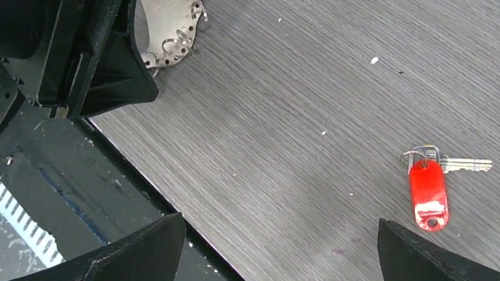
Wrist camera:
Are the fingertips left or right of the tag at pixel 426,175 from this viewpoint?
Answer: Left.
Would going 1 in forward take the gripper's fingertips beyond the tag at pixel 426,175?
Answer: No.
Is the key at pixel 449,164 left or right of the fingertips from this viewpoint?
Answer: Right.
